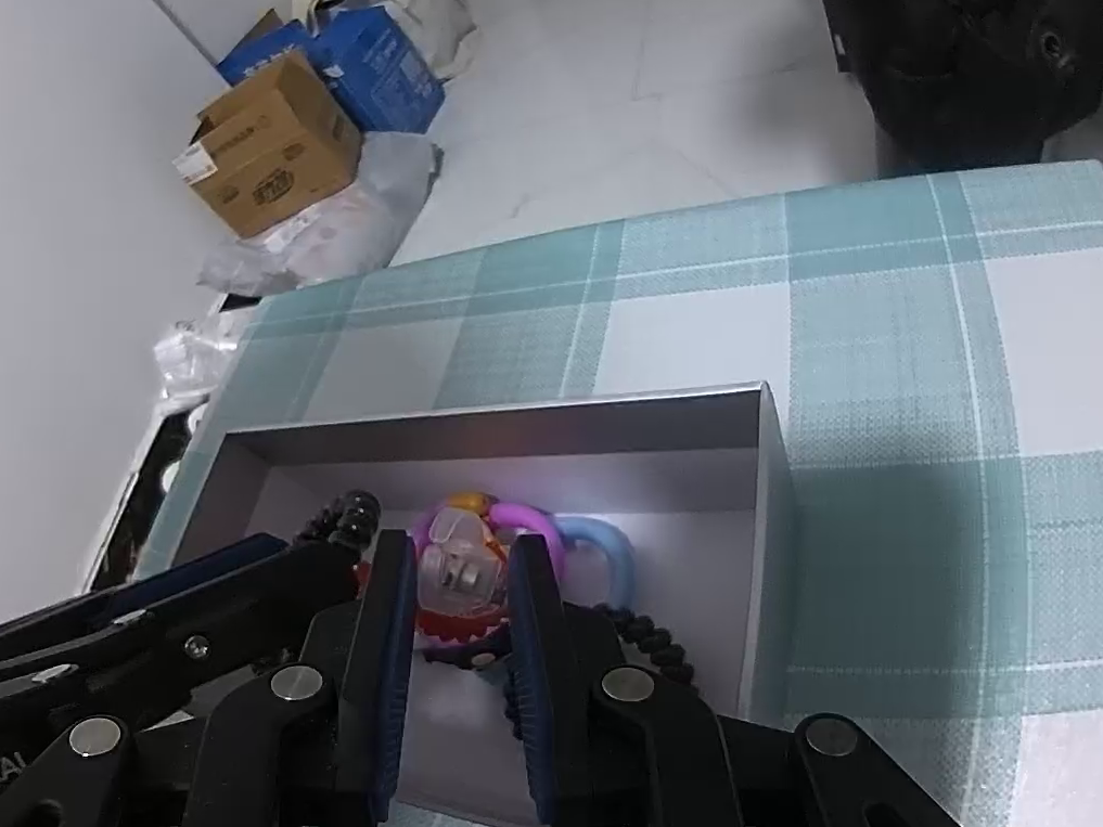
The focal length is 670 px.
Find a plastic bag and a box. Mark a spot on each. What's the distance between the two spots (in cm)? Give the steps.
Plastic bag: pixel (348, 235), depth ~ 106.2 cm
Box: pixel (276, 143), depth ~ 103.6 cm
Difference in the image plane ~ 20.3 cm
Depth difference = 106.2 - 103.6 = 2.6 cm
Total distance = sqrt(difference in the image plane**2 + depth difference**2) = sqrt(20.3**2 + 2.6**2) = 20.5 cm
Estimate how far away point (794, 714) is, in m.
0.139
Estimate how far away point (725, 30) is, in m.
1.062
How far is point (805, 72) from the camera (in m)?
0.896
